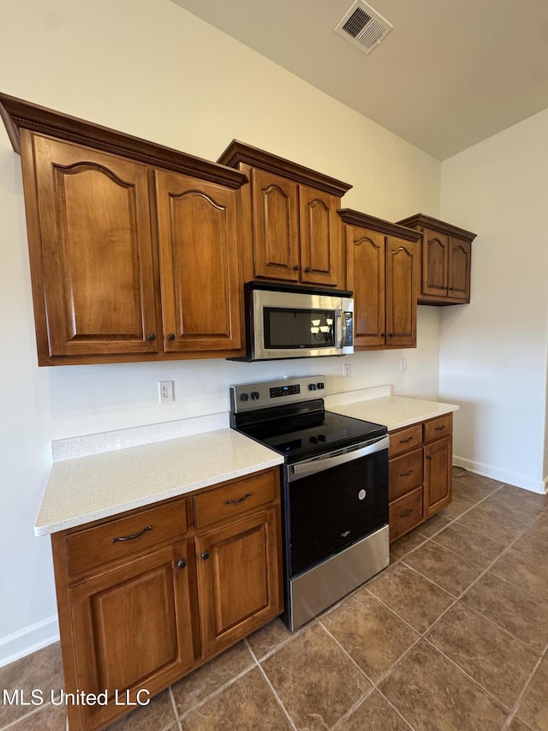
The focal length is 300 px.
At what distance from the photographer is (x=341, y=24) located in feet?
6.01

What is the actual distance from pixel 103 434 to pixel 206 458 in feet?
1.90

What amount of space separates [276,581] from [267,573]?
0.08m

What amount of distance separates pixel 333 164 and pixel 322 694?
10.6 ft

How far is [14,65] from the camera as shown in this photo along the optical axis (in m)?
1.36

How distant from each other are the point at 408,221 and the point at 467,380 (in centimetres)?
178

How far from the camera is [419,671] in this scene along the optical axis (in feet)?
4.41

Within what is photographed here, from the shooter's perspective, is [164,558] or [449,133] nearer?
[164,558]

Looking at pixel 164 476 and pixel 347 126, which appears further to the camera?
pixel 347 126

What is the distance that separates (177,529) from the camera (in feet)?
3.99

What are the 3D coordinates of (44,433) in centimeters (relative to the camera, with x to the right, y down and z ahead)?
(-112, 33, 148)

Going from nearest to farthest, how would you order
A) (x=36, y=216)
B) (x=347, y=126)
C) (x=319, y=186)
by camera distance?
(x=36, y=216), (x=319, y=186), (x=347, y=126)

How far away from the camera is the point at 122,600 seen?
1.12 m

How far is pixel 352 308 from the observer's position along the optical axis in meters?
2.01

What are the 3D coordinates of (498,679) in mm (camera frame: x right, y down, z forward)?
(964, 1344, 1308)

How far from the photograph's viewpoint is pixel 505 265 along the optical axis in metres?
2.92

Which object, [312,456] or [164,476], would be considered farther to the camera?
[312,456]

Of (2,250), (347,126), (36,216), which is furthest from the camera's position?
(347,126)

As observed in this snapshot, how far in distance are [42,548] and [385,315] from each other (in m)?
2.53

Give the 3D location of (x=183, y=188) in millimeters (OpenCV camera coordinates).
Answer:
(-425, -834, 1435)

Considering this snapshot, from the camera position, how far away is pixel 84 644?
1058mm

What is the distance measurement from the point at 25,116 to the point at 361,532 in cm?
244

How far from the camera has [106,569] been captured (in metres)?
1.09
